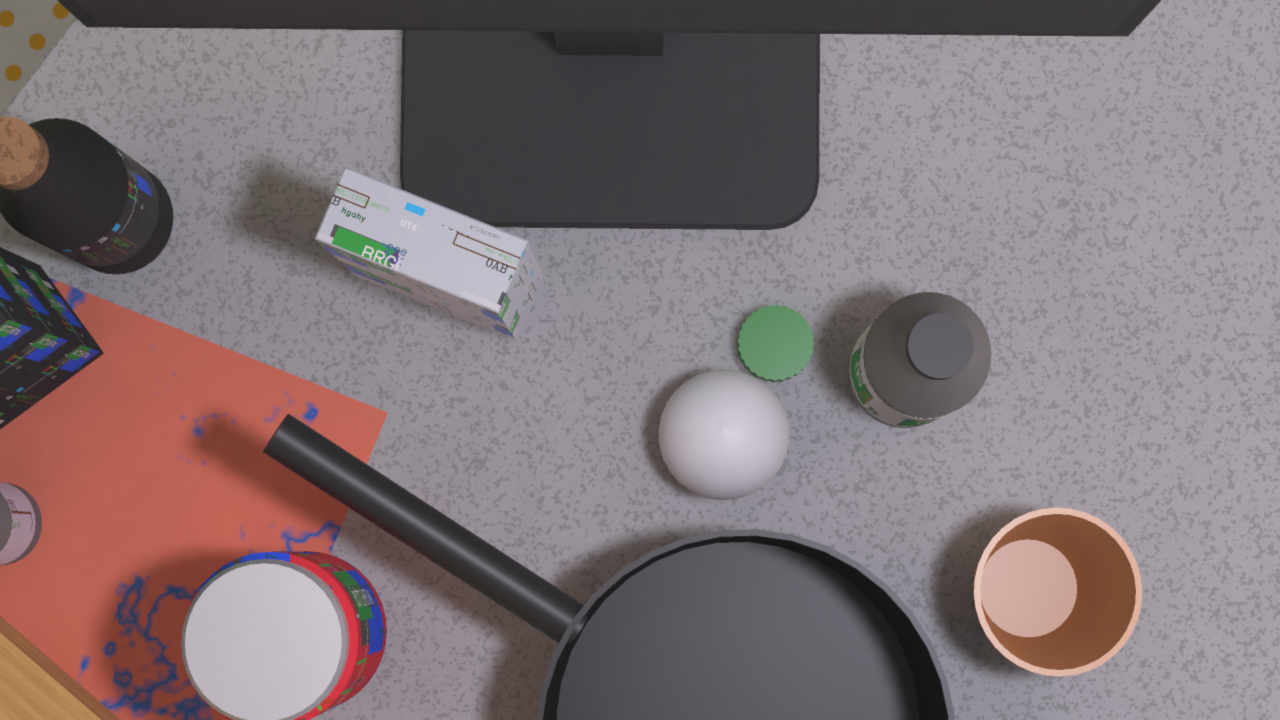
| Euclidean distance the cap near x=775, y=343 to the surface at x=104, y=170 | 0.35 m. |
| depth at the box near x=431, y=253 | 1.18 m. |
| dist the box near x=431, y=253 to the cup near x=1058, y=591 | 0.39 m. |
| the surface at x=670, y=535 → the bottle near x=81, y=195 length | 0.36 m. |
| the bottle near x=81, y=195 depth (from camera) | 1.18 m. |
